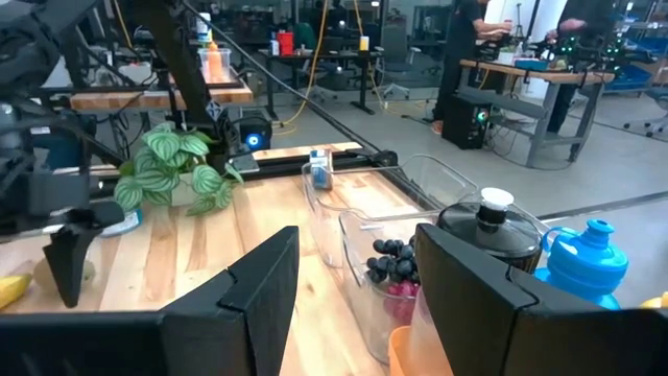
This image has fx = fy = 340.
Can you tell me which is farther away, the surface at (614,123) or the surface at (642,102)? Use a full sentence.
Answer:
Between the surface at (642,102) and the surface at (614,123), the one that lies farther from the camera is the surface at (642,102).
Checking: how far is the surface at (645,40) from my camera right now? In metres, please. Use a full sentence.
Answer:
The surface at (645,40) is at a depth of 3.64 m.
does the surface at (128,80) exceed 3 m in distance from the camera
(yes/no)
Answer:
No.
If you measured straight from the surface at (642,102) to the surface at (614,123) with a ruler, what would you get? In metres, please. Use a full sentence.
Answer:
The real-world distance between the surface at (642,102) and the surface at (614,123) is approximately 1.63 m.
Identify the one closer to the camera: the surface at (478,59) or the surface at (633,178). Use a full sentence.
Answer:
Between the surface at (478,59) and the surface at (633,178), the one that comes first in depth is the surface at (633,178).
I want to know how far the surface at (442,115) is from the camera. In metres, please. Use a full sentence.
Answer:
The surface at (442,115) is at a depth of 3.79 m.
Straight-line distance, the surface at (478,59) to the surface at (633,178)? In metres, please. Use a full sentence.
Answer:
From the surface at (478,59) to the surface at (633,178) it is 1.74 m.
